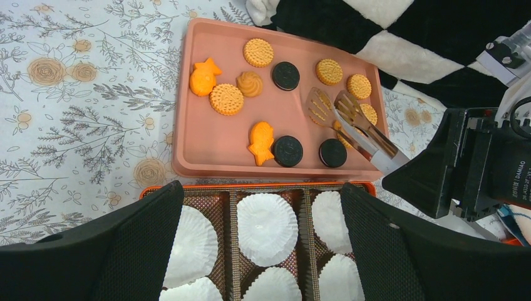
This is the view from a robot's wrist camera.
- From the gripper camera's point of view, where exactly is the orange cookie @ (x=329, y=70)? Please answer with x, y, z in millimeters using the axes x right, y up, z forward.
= (106, 141, 457)
